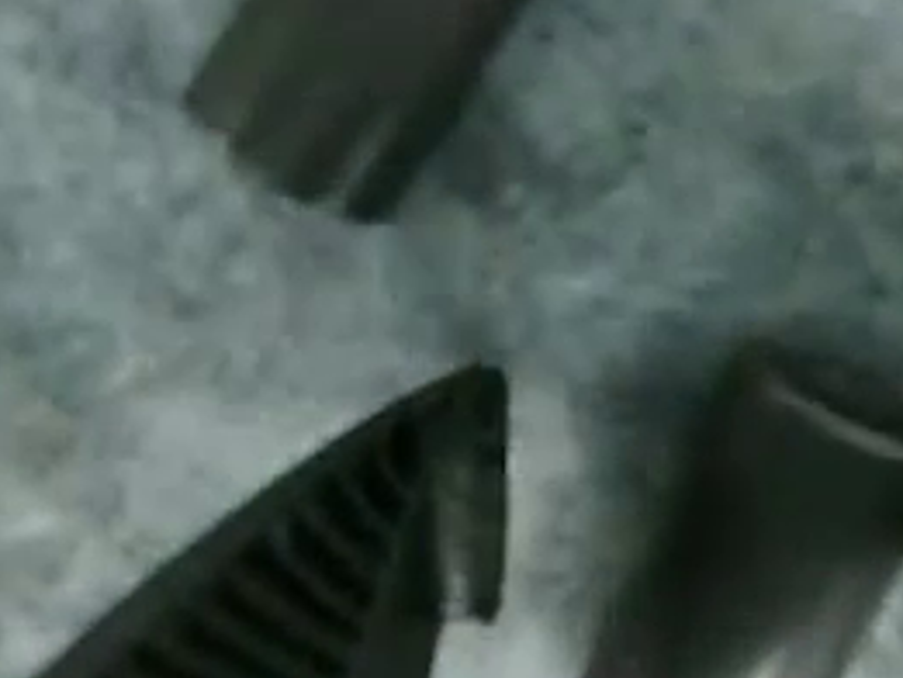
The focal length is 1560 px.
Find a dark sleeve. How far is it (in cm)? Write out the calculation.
Pixel: (749, 596)
Opposite edges: (646, 555), (849, 659)
Apparent size = sqrt((849 - 646)^2 + (659 - 555)^2) = 228 px
Actual size ≈ 1.6 cm
Distance from the camera = focal length * actual size / apparent size = 1560 * 1.6 / 228 = 10.9 cm
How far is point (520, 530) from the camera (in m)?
0.121
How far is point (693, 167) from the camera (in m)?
0.116
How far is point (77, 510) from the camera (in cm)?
12.4
